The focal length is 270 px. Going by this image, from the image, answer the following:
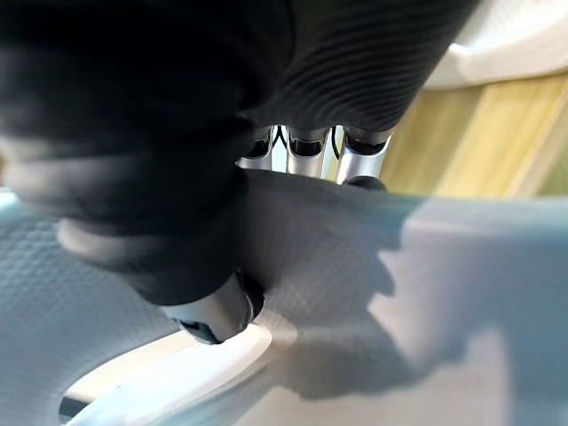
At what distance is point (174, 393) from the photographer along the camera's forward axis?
91 millimetres

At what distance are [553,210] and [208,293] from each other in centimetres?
9.7

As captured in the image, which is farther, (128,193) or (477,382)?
(477,382)

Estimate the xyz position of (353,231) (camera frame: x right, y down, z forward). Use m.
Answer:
(0.024, 0.002, 0.084)

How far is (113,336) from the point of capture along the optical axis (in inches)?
3.68

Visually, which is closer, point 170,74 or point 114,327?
point 170,74

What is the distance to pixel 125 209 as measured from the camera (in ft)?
0.157

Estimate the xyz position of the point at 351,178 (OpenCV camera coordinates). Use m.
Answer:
(0.033, -0.020, 0.119)

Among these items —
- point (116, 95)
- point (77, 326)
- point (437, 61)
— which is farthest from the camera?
point (77, 326)

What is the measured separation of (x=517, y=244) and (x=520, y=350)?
1.38 inches

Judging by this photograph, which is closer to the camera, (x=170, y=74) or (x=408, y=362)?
(x=170, y=74)

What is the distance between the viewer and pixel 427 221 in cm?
7.8

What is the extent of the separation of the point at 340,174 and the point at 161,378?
111 millimetres

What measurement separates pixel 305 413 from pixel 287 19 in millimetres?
113

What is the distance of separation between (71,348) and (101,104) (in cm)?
8.7

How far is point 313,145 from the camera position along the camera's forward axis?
4.64 inches

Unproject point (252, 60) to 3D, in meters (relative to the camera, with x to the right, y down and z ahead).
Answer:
(-0.004, -0.026, 0.044)

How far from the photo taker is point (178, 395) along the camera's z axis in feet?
0.298

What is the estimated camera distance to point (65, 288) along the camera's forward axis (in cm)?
7.2

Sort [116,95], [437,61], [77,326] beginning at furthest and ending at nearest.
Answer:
1. [77,326]
2. [437,61]
3. [116,95]

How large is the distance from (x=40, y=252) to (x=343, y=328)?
0.312 feet

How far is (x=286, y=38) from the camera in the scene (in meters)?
0.044

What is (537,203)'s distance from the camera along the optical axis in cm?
7.7
